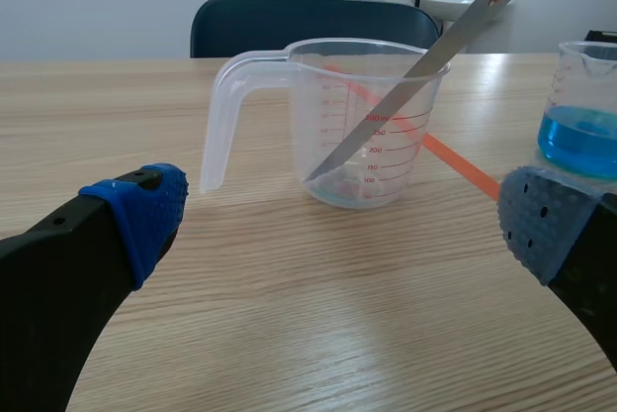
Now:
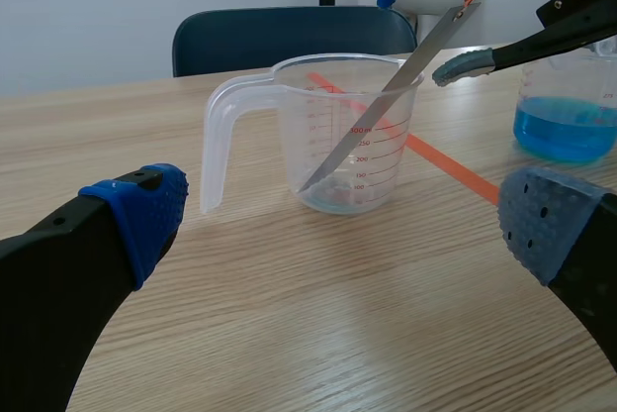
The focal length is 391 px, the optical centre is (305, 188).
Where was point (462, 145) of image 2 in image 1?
[481, 149]
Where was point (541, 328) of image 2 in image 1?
[555, 350]
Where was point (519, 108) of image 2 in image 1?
[546, 115]
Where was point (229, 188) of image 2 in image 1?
[233, 171]
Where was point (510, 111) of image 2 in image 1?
[537, 120]
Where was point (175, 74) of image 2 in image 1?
[192, 55]
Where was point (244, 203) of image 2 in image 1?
[247, 188]
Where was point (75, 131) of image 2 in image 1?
[84, 101]
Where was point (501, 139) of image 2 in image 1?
[523, 147]
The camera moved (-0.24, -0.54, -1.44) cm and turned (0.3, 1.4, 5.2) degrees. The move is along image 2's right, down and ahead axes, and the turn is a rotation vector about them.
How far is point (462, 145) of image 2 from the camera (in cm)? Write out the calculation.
Match in image 1: (481, 149)
Lens distortion: small
With the camera's turn undone = (481, 149) rotated by (-0.3, -1.4, -5.2) degrees = (465, 136)
Parallax in y = 136 − 145 = -9 px, too small to triangulate
Depth by eye ≈ 35.2 cm
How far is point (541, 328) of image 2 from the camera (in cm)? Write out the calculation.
Match in image 1: (555, 350)
Lens distortion: small
With the camera's turn undone = (555, 350) rotated by (-0.3, -1.4, -5.2) degrees = (556, 327)
Parallax in x = 556 − 541 = 15 px
Pixels from centre = 556 − 305 = 251 px
Depth = (focal length × move right − pixels from centre × move ahead) ÷ parallax = (391 × (-0.24) − 251 × (-1.44)) ÷ 15 = (-93.84 − (-361.44)) ÷ 15 = 267.6 ÷ 15 = 17.8 cm
